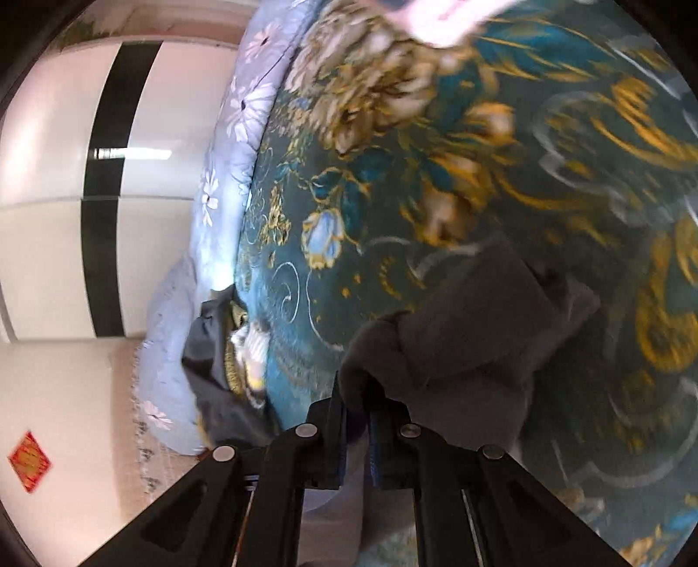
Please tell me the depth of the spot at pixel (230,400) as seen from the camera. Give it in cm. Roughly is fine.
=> 39
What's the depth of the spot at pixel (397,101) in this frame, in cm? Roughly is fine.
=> 17
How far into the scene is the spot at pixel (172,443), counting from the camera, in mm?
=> 901
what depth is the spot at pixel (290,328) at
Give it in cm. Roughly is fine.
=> 34
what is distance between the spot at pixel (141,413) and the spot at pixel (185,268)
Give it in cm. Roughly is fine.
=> 87
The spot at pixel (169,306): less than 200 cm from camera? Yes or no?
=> Yes
